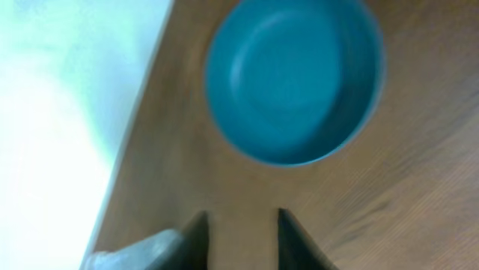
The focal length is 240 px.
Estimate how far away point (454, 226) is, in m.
0.245
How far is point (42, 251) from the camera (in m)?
0.522
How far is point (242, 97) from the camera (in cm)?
34.7
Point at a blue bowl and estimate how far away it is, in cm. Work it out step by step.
Position in the image: (295, 72)
Endpoints: (206, 82), (381, 82)
Apparent span = 381 - 206 = 175 px
Real span ≈ 21.5 cm
Depth = focal length × real span / apparent span = 240 × 21.5 / 175 = 29.5 cm
